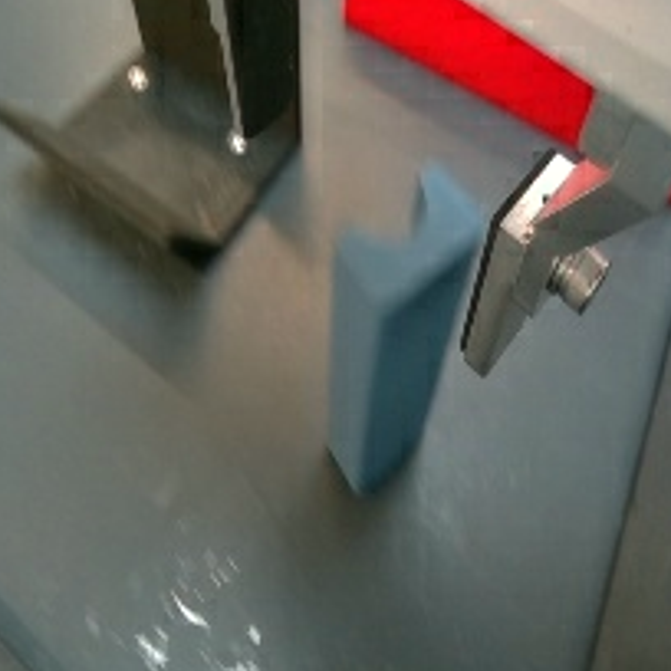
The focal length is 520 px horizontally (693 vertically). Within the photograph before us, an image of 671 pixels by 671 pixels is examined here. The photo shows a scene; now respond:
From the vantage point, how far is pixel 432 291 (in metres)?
0.14

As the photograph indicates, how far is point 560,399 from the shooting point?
235mm

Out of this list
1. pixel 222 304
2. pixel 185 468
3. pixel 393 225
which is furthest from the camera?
pixel 393 225

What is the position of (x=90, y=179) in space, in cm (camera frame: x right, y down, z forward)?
(-11.2, -5.4, 23.3)

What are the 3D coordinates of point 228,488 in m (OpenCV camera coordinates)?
(-0.044, 0.047, 0.213)

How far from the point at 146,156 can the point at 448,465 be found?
202 millimetres

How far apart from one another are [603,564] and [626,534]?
0.042 feet

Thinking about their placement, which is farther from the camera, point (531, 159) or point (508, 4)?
point (531, 159)

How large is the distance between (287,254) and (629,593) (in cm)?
18.4

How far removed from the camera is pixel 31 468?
0.702 feet

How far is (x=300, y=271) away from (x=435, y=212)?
0.412 feet

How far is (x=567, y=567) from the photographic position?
0.670 feet

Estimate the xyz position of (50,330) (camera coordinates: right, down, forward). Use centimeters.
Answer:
(-13.4, -0.2, 24.2)

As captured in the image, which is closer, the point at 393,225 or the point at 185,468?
the point at 185,468

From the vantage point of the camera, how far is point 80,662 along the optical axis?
0.18 metres

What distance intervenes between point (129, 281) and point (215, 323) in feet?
0.16

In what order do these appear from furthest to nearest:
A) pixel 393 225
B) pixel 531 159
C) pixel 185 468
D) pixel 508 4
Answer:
pixel 531 159 > pixel 393 225 > pixel 185 468 > pixel 508 4

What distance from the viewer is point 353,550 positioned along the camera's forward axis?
20.5 centimetres

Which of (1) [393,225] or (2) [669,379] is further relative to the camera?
(1) [393,225]

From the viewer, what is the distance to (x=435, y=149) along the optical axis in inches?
11.85

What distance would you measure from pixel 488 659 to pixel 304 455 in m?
0.09

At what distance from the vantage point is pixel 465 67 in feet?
1.04

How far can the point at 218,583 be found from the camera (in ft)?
0.65
